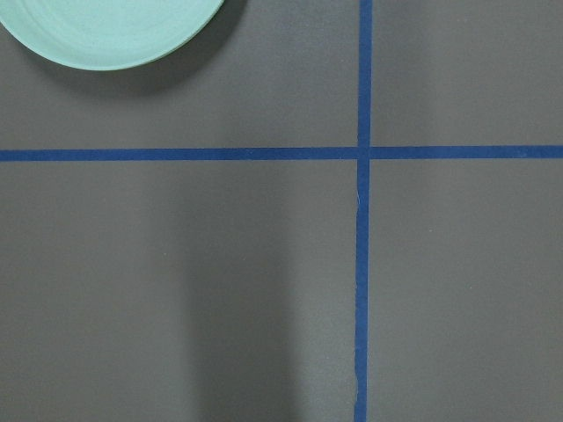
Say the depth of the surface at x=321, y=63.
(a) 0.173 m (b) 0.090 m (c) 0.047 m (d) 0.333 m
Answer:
d
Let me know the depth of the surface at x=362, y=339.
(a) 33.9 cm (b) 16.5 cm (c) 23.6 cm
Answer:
a
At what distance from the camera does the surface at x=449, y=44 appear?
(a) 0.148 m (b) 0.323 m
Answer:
b
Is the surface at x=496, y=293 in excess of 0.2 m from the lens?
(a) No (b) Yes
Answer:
b
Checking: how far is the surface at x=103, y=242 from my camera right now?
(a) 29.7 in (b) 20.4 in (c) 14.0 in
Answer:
c
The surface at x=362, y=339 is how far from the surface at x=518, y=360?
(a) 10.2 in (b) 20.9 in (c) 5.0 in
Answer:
c
